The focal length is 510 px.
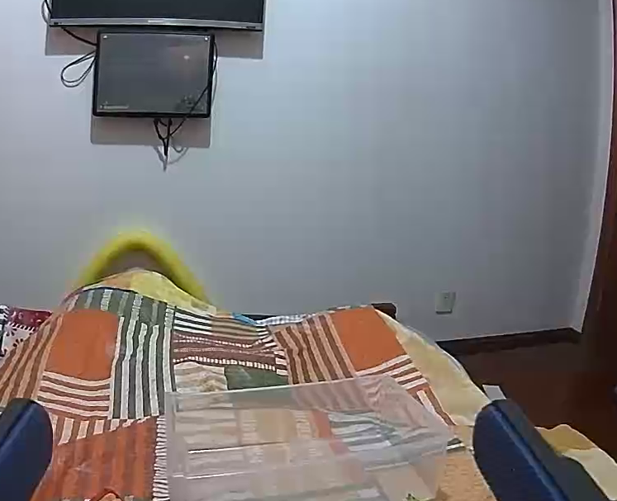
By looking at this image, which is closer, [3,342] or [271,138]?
[3,342]

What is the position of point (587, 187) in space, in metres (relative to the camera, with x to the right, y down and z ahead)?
(1.392, -0.312, 2.241)

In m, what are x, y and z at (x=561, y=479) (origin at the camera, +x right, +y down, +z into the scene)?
(0.051, 0.044, 0.084)

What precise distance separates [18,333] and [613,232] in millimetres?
2407

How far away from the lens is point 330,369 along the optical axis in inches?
34.61

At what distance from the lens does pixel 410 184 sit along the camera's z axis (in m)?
1.962

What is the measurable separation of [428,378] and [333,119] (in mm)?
1212

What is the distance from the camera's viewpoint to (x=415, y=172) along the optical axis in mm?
1954

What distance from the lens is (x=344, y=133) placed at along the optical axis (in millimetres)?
1837

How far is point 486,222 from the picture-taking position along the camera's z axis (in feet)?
6.926

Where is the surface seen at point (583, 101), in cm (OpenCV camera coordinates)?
(133.9, -71.3, 212.5)

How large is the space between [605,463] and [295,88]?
155.4cm

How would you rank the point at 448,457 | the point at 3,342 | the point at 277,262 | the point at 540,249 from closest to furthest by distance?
the point at 448,457 < the point at 3,342 < the point at 277,262 < the point at 540,249

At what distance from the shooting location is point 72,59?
150.5cm

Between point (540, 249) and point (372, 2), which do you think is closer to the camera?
point (372, 2)

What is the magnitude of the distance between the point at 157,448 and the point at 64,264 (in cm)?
133.1

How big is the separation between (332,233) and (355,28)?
782 millimetres

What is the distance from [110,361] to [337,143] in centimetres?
127.3

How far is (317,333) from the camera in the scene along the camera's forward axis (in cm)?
98.3

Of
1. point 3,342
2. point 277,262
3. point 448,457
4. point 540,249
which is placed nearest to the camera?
point 448,457

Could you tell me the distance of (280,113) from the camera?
5.757 ft

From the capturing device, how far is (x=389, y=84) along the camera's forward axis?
1.840 m
